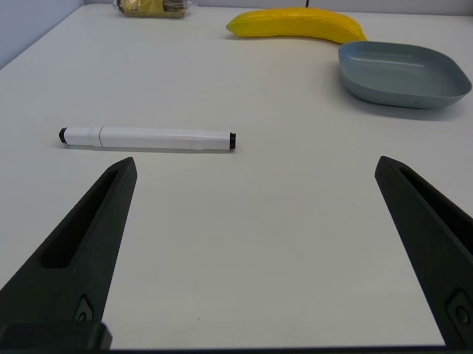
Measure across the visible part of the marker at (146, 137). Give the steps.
True size: about 15.6 cm
Endpoints: (59, 135), (235, 140)
Apparent size = sqrt((235 - 59)^2 + (140 - 135)^2) = 176 px
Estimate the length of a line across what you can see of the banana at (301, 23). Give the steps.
True size: about 17.9 cm
Endpoints: (233, 19), (361, 28)
Apparent size = sqrt((361 - 233)^2 + (28 - 19)^2) = 128 px
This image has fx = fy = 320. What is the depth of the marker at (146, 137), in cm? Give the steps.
Depth = focal length * true size / apparent size = 320 * 15.6 / 176 = 28.4 cm
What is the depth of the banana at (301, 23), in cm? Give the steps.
Depth = focal length * true size / apparent size = 320 * 17.9 / 128 = 44.8 cm
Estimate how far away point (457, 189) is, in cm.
25.3
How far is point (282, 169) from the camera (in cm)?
26.6
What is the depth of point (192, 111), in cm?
32.9
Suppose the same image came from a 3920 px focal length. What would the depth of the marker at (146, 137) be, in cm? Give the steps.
Depth = focal length * true size / apparent size = 3920 * 15.6 / 176 = 347.5 cm
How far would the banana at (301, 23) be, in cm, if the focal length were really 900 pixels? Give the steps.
Depth = focal length * true size / apparent size = 900 * 17.9 / 128 = 125.9 cm
